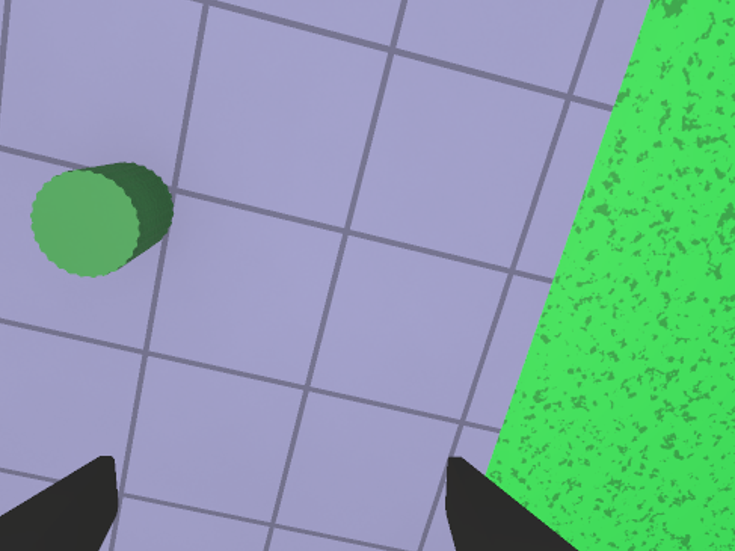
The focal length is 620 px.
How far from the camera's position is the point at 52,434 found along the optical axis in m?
0.16

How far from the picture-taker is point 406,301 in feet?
0.52

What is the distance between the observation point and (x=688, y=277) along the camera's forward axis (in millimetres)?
162

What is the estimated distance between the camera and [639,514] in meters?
0.18

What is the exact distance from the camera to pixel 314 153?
0.482 feet

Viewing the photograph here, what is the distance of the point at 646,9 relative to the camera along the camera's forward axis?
145 mm

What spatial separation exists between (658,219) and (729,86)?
3.3 centimetres

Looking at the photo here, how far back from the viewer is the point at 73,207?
11.8 centimetres

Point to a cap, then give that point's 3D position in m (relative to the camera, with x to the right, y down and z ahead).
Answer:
(100, 216), at (-0.052, -0.012, 0.119)

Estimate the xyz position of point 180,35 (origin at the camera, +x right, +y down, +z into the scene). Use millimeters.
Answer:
(-42, -54, 139)

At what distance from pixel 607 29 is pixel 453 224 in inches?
2.16

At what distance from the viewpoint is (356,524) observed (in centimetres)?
17.1

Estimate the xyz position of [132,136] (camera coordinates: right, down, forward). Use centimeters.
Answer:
(-5.5, -3.3, 14.3)

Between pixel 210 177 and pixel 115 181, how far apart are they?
1.23 inches
